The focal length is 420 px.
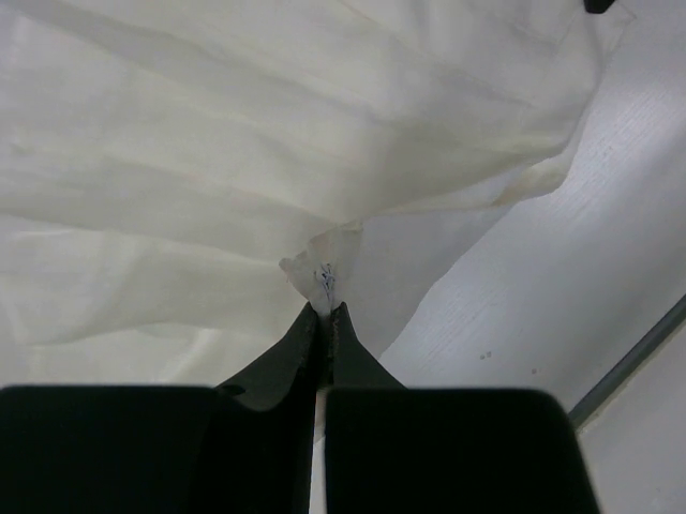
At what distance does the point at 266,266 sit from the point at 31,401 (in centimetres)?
27.5

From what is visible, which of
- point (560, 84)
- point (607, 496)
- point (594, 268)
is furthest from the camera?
point (607, 496)

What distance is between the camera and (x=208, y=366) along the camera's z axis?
320 millimetres

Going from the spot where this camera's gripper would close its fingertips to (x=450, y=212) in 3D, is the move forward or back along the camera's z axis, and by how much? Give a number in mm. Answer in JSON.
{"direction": "forward", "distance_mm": 134}

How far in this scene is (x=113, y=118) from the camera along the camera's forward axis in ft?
0.950

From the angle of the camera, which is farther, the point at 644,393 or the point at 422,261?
the point at 644,393

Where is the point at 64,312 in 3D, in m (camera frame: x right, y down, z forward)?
(-0.209, 0.038, 0.313)

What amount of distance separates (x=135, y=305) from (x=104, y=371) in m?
0.059

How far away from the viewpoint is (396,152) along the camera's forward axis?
29.2cm

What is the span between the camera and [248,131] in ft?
0.953

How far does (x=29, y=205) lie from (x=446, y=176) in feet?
0.978

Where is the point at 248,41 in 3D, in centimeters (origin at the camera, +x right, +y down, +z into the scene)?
(-6.4, -14.8, 28.1)

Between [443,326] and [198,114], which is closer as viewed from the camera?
[198,114]

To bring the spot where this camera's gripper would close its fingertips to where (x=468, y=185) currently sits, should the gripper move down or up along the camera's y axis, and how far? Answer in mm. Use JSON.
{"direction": "up", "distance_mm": 68}

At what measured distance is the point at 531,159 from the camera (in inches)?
11.44

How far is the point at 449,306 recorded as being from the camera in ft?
1.025

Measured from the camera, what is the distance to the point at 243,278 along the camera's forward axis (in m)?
0.308

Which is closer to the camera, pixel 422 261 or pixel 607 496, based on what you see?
pixel 422 261

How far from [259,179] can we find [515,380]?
24.5 centimetres

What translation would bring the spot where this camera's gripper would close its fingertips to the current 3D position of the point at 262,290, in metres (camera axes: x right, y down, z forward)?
(-0.053, 0.005, 0.160)

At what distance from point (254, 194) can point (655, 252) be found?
29.6 centimetres

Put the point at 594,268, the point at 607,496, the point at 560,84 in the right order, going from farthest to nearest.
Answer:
the point at 607,496
the point at 594,268
the point at 560,84

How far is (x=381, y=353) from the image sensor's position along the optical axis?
31.6 cm

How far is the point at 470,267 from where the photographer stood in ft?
1.007

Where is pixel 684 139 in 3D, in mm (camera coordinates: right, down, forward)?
(240, -85, 293)

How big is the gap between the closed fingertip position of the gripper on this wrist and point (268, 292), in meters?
0.168

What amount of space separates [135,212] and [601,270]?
343mm
